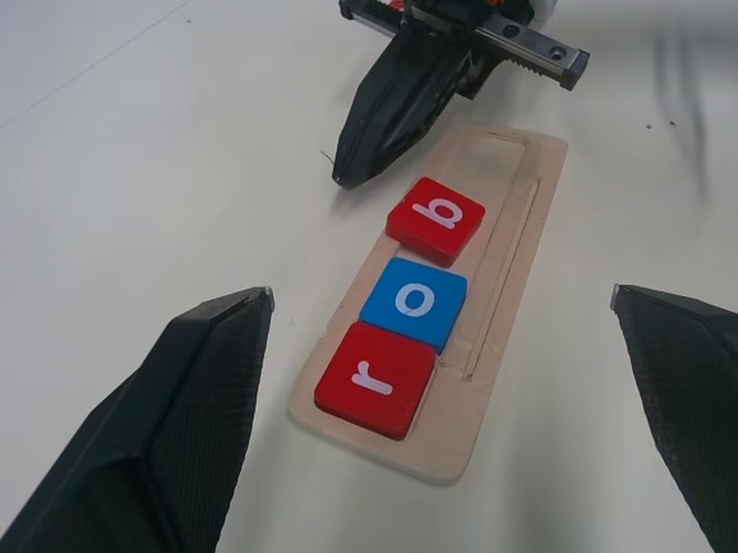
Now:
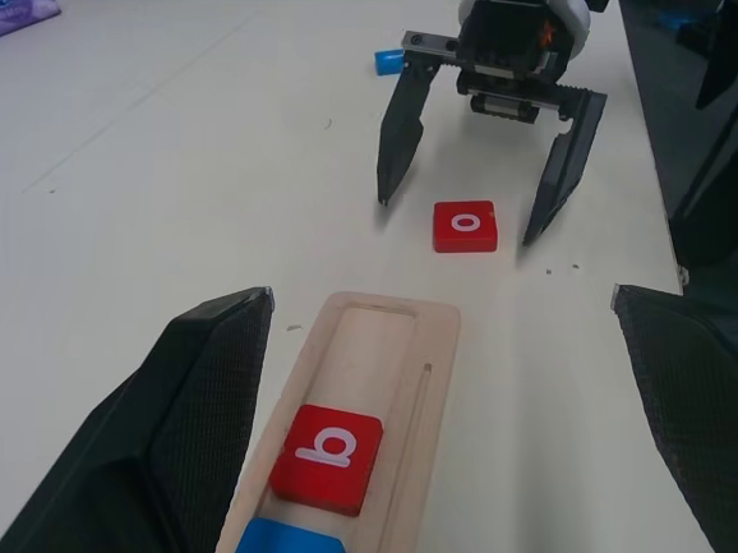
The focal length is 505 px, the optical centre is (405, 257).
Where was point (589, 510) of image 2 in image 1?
hidden
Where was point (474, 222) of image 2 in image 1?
moved
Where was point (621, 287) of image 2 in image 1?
on the gripper
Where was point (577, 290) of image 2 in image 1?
[701, 181]
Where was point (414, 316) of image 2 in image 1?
[535, 179]
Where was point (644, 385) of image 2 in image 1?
on the gripper
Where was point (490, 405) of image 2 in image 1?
[605, 267]
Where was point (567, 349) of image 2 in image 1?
[686, 231]
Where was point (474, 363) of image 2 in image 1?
[591, 229]
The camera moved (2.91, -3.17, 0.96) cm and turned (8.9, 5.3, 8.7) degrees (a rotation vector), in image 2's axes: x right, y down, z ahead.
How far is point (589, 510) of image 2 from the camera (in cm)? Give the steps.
Same point in image 1: hidden, so can't triangulate
Estimated depth ≈ 16.0 cm
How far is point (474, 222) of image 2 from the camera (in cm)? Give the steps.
Same point in image 1: it moved, so can't triangulate
Estimated depth ≈ 25.3 cm
